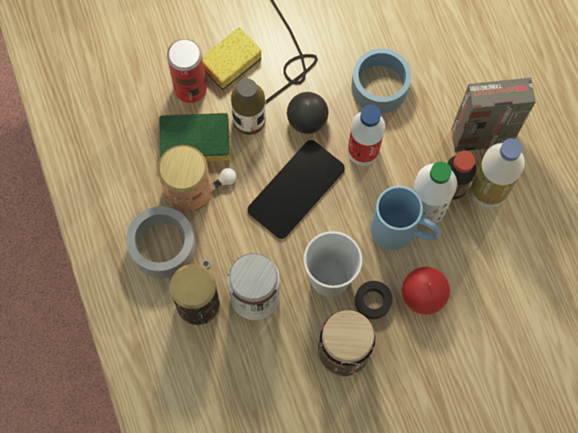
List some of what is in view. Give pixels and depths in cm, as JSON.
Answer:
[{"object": "bottle", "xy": [366, 136], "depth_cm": 171.6}, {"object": "sponge", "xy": [231, 58], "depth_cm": 184.4}]

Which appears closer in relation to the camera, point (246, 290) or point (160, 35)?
point (246, 290)

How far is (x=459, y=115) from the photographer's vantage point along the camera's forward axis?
1763 mm

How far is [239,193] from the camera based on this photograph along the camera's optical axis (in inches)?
71.38

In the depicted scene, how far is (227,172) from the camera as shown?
179.6cm

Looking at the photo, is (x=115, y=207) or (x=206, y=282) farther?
(x=115, y=207)

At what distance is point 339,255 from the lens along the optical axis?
1749mm

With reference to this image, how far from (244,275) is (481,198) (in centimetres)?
40.6

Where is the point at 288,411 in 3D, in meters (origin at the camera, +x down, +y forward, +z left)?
(0.291, 1.713, 0.001)

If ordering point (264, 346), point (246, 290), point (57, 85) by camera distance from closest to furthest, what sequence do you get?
point (246, 290)
point (264, 346)
point (57, 85)

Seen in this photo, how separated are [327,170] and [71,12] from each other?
19.85 inches

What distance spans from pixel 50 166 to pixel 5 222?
2.417 feet

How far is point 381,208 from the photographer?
1778mm

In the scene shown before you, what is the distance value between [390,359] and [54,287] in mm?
987

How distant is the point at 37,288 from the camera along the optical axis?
2.470 meters

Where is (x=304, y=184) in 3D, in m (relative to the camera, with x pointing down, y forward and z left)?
(-0.051, 1.810, -0.024)

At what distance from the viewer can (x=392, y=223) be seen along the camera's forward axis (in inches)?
70.73

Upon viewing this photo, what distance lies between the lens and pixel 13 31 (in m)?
1.892
